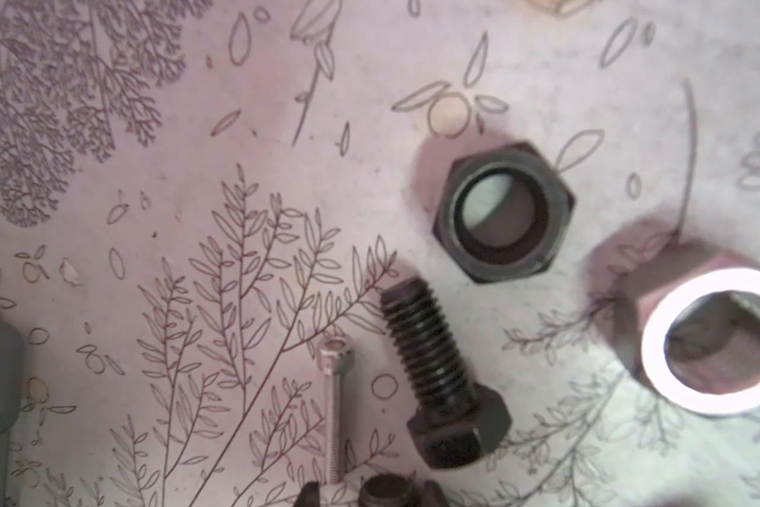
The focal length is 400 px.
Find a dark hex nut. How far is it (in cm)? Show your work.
Pixel: (518, 260)
Opposite edges: (462, 158), (544, 270)
Span in the image = √((544 − 462)² + (270 − 158)²) = 139 px
Actual span ≈ 2.1 cm
Depth = focal length × actual span / span in the image = 400 × 2.1 / 139 = 6.0 cm
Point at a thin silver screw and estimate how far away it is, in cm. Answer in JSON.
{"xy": [335, 350], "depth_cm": 8.4}
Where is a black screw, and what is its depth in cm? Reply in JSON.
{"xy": [387, 499], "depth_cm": 8.4}
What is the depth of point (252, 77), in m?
0.08
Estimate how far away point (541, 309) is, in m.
0.08
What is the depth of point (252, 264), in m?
0.09
